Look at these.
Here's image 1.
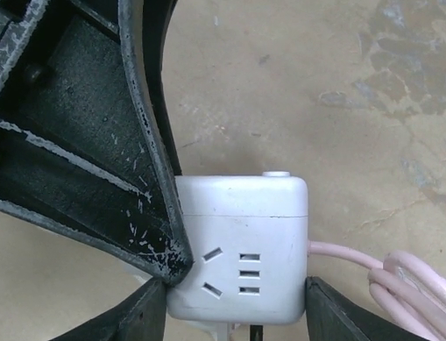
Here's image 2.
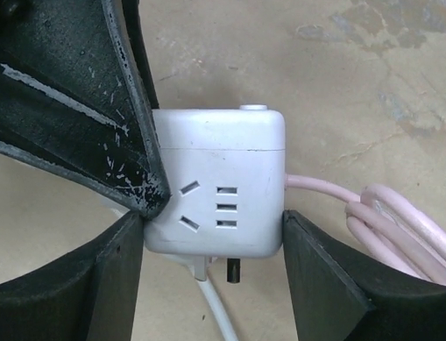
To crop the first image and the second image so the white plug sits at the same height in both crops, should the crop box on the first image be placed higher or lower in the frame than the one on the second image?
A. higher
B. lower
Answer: B
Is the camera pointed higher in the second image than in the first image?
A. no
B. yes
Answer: A
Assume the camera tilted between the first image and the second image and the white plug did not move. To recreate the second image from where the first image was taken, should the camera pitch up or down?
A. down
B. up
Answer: A
